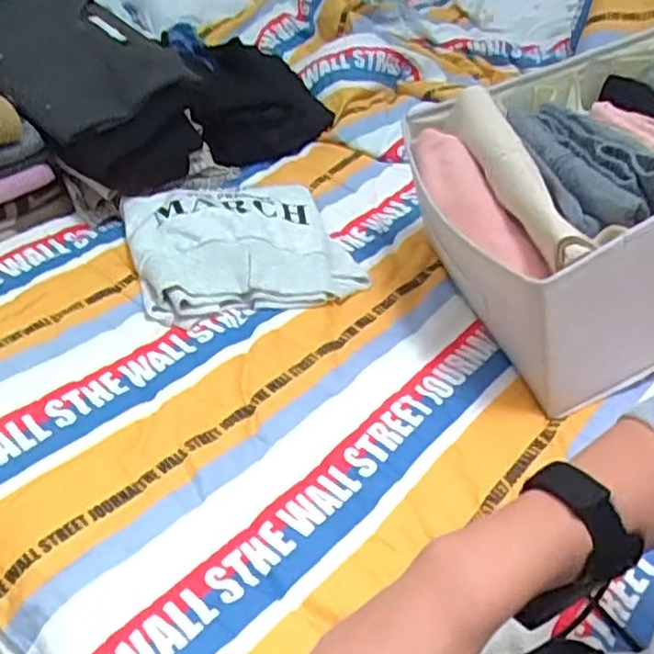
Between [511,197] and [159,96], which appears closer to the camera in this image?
[511,197]

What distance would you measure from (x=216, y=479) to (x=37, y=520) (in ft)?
0.516

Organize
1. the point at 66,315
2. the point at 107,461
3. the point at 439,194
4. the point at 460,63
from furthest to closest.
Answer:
the point at 460,63
the point at 66,315
the point at 439,194
the point at 107,461

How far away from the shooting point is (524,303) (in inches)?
25.75

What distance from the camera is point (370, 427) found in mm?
704

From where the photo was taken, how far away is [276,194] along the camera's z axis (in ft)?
3.219

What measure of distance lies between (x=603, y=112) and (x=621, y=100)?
0.104ft

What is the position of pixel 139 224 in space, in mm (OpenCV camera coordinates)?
(-244, -133, 907)

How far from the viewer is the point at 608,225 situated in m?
0.676

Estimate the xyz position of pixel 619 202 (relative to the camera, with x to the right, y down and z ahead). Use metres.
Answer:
(0.281, -0.119, 0.669)

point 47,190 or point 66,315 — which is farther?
point 47,190

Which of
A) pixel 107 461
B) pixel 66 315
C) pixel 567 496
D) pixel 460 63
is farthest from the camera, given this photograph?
pixel 460 63

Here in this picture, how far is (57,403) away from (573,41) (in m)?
1.053

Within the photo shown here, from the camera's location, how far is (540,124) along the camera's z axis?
0.796m

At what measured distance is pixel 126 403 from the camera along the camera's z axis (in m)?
0.711

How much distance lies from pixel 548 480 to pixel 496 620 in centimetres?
8.2

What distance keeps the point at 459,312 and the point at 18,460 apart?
0.524 metres

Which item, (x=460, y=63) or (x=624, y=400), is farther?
(x=460, y=63)

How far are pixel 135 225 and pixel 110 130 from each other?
146 mm

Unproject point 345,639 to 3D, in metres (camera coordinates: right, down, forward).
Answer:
(0.010, 0.159, 0.355)

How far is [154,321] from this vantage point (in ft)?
2.659

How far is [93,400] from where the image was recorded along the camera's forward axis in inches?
27.90

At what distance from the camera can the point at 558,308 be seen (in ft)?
2.039
